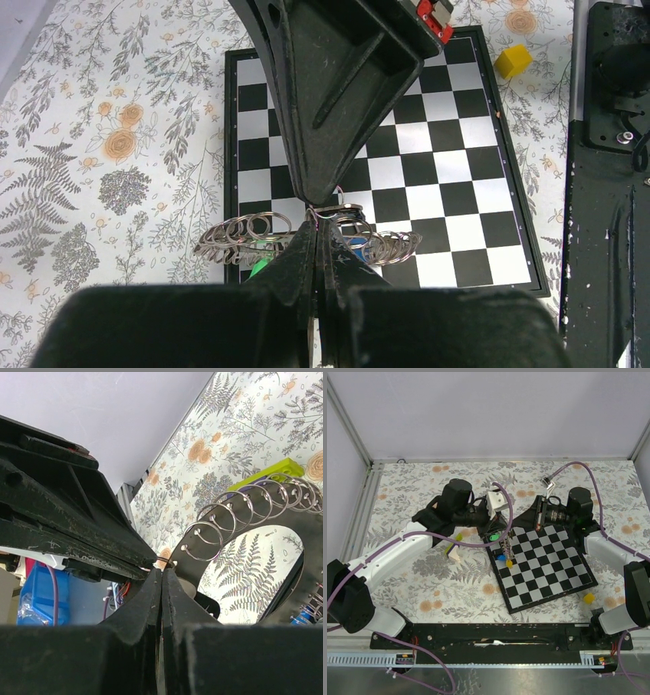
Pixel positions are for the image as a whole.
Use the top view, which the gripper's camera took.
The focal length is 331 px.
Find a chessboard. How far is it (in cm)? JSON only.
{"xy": [445, 169], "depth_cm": 35.1}
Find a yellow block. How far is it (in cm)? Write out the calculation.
Location: (513, 61)
Edge pixels: (505, 49), (521, 73)
Span in the image = √((521 - 505)² + (73 - 49)²) = 29 px
Real span ≈ 3.4 cm
Distance from the camera = focal length · real span / span in the image = 331 · 3.4 / 29 = 38.8 cm
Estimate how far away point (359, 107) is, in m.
0.148
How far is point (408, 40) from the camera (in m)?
0.135
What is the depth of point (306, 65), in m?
0.134
